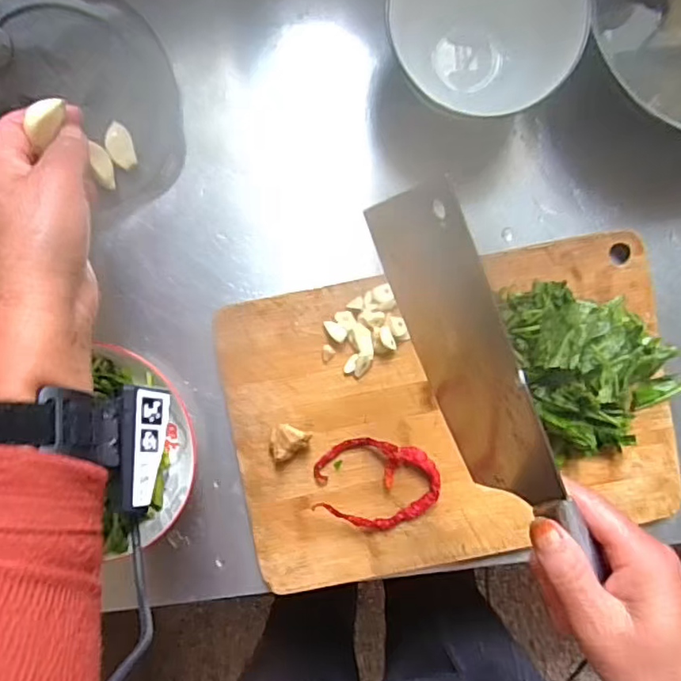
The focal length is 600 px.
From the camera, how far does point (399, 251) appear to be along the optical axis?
342 mm

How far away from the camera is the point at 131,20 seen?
44.1 cm

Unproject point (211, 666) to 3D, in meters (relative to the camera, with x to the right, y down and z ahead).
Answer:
(-0.278, 0.704, 1.200)

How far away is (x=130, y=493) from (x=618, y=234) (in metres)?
0.39

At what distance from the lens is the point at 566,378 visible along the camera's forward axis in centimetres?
41.0

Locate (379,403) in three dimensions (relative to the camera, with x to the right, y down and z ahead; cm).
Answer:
(2.8, 4.8, 44.4)

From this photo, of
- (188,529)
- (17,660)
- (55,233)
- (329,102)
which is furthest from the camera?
(329,102)

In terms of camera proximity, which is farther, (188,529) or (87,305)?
(188,529)

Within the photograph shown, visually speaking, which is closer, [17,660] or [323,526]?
[17,660]

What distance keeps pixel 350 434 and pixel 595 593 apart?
7.79 inches

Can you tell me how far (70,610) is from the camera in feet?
0.81

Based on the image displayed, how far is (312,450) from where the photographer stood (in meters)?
0.43

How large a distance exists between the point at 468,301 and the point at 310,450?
0.19 meters

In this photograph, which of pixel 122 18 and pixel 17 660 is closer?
pixel 17 660

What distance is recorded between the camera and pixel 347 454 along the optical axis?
0.44m

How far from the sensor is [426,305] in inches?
13.36

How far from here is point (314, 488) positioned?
0.43 m

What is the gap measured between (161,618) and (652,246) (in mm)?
1201

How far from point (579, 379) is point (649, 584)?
0.15 m

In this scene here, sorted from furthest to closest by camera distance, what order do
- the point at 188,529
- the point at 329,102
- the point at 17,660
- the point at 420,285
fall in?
the point at 329,102
the point at 188,529
the point at 420,285
the point at 17,660

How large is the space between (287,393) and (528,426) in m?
0.19

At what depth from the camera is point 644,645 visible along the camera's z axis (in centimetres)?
27.8

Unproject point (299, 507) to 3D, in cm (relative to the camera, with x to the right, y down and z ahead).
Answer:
(-3.1, 12.5, 43.2)
